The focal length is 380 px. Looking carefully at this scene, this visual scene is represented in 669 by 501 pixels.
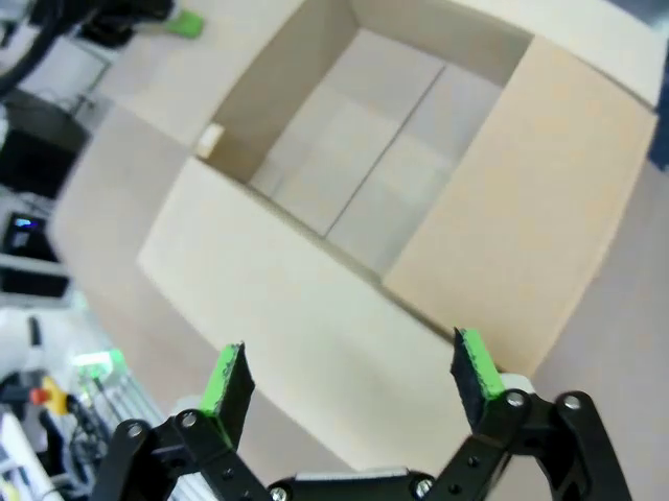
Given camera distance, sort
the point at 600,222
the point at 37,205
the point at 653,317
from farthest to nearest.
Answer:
the point at 37,205 > the point at 653,317 > the point at 600,222

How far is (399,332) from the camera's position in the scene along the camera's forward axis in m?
0.261

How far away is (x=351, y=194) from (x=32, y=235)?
1.760 meters

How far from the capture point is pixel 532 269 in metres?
0.237

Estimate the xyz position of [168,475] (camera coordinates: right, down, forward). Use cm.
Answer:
(-5.2, 6.8, 9.9)

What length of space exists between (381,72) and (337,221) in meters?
0.185

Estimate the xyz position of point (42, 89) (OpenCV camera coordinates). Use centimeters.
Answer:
(-223.9, -129.7, 209.1)

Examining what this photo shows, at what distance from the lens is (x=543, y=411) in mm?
96

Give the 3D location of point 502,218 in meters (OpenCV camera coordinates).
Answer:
(0.116, -0.028, 0.247)

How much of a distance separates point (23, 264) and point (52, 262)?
19.8 cm

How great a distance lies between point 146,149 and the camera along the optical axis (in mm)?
514

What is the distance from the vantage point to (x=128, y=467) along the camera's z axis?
8.0 cm

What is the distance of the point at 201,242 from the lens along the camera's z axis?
12.82 inches

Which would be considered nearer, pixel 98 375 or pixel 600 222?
pixel 600 222

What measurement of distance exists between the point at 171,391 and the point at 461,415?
1.202 ft

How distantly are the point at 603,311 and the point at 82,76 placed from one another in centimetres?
285.9

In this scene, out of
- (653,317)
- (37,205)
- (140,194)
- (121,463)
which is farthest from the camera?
(37,205)

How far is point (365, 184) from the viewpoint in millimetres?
394

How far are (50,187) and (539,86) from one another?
69.15 inches

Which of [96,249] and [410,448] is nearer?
[410,448]

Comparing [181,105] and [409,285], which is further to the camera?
[181,105]

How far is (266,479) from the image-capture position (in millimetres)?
392

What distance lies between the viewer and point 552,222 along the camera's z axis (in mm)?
235
